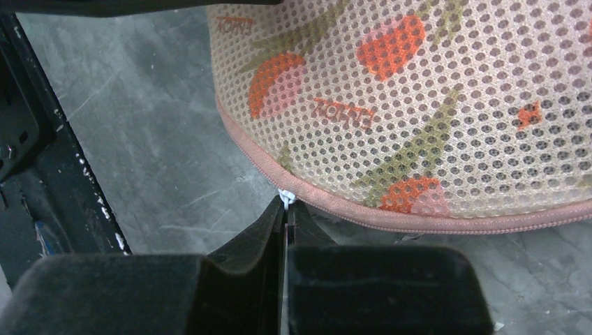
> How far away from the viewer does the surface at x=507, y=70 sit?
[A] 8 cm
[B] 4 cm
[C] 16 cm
A
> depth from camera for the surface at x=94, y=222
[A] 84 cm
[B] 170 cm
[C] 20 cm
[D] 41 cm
C
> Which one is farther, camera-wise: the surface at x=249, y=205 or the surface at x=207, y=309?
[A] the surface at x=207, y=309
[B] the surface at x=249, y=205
B
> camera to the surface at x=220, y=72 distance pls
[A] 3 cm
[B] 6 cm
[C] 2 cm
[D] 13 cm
D
